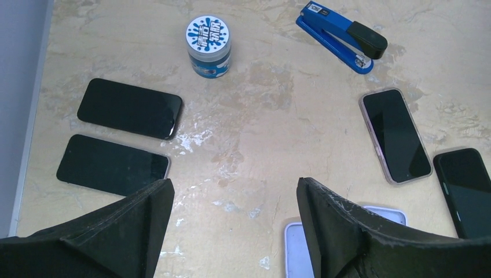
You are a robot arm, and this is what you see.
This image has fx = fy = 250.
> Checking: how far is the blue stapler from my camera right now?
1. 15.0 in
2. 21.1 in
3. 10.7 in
1
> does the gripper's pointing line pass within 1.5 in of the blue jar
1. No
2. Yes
1
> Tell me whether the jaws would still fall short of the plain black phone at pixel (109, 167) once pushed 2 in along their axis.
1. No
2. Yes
2
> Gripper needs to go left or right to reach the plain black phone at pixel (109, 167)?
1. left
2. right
1
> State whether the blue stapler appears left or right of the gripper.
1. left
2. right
2
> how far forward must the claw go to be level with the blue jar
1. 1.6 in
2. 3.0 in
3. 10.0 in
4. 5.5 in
3
